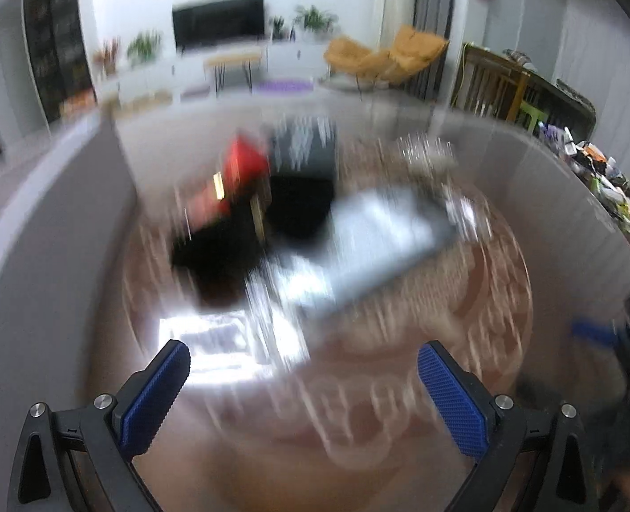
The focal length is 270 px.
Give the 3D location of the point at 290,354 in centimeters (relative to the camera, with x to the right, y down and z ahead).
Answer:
(-1.4, 6.1, 16.1)

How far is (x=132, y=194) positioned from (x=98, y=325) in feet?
0.469

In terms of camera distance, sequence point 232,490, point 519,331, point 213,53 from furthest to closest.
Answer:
1. point 213,53
2. point 519,331
3. point 232,490

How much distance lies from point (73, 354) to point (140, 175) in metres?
0.247

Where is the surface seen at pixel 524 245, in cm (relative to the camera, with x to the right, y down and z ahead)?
(23.5, -1.4, 24.1)

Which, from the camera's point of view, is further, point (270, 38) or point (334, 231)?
point (270, 38)

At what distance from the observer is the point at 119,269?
19.3 cm

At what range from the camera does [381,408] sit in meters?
0.141

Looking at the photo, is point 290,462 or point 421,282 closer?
point 290,462

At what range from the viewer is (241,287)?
18.9cm

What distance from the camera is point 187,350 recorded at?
10.7 centimetres

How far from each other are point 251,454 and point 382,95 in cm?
253.7

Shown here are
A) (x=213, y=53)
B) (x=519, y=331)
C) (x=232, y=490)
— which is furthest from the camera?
(x=213, y=53)

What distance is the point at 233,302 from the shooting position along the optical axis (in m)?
0.182

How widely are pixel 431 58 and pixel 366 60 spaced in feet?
1.974

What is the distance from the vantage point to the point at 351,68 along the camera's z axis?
1.566 metres

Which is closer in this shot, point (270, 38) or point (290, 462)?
point (290, 462)

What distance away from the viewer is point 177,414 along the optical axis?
5.06 inches

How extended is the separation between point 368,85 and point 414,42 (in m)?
0.636

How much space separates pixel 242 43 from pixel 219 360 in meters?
2.984

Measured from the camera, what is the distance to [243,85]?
2.235 metres

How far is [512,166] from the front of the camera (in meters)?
0.366

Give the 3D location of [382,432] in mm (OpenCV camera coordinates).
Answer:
(40, 101, 131)
